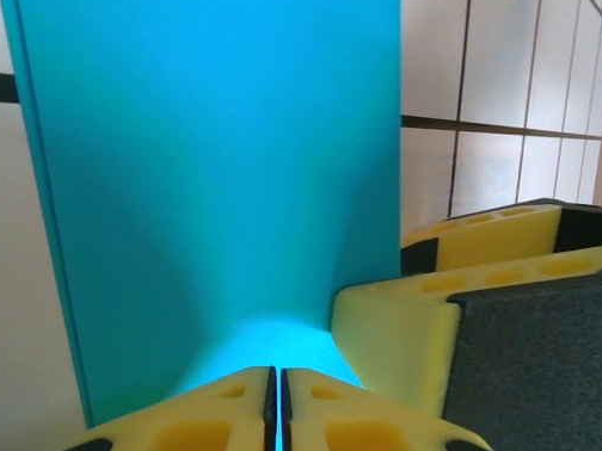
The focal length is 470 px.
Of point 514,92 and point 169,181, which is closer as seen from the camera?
point 169,181

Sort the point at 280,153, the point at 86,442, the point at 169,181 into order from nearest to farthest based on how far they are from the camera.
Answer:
the point at 86,442 → the point at 169,181 → the point at 280,153

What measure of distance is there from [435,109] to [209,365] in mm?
123

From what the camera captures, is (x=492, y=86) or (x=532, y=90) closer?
(x=492, y=86)

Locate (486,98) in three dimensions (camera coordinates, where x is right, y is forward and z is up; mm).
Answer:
(83, 214, 57)

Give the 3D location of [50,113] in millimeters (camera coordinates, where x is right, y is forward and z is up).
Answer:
(-38, 68, 17)

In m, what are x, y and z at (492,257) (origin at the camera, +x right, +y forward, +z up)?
(0.062, 0.158, -0.010)

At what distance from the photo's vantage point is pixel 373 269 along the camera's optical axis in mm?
137

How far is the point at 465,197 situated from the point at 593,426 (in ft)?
0.428

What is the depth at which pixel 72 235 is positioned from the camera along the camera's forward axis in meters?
0.074

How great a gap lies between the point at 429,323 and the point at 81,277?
0.212 ft

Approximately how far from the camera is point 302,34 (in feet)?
0.349

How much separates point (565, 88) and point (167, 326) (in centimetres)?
34.3

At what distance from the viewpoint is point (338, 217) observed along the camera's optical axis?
0.125 meters

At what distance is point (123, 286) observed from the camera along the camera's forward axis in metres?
0.082

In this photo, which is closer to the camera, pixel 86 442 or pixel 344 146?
pixel 86 442

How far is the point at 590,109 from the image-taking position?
42.2 centimetres

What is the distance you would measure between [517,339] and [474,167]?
13.8cm

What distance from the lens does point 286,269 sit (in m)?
0.113

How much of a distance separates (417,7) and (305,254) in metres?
0.092

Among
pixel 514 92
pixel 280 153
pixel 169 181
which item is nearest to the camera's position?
pixel 169 181

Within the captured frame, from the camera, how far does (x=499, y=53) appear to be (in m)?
0.220

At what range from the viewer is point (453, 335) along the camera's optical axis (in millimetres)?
93
